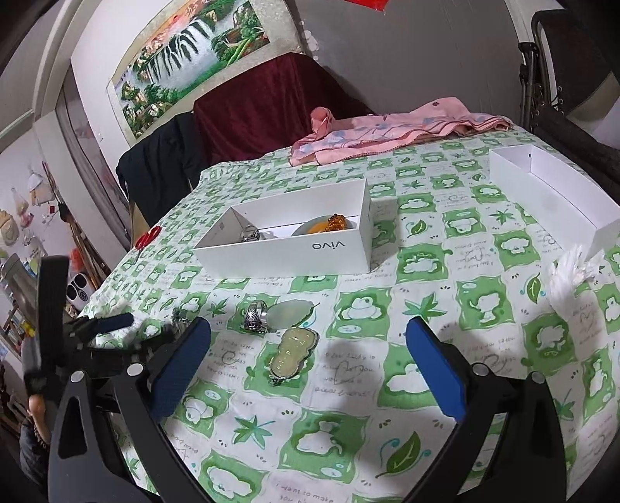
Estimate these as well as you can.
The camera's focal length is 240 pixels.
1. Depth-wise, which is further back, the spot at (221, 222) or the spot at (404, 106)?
The spot at (404, 106)
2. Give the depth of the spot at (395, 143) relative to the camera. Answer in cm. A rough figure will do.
About 40 centimeters
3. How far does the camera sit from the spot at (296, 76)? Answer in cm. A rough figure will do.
About 50 centimeters
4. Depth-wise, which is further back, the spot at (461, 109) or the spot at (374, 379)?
The spot at (461, 109)
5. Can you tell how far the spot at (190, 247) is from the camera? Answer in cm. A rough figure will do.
About 36 centimeters
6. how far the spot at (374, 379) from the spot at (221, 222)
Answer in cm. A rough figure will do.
About 25 centimeters
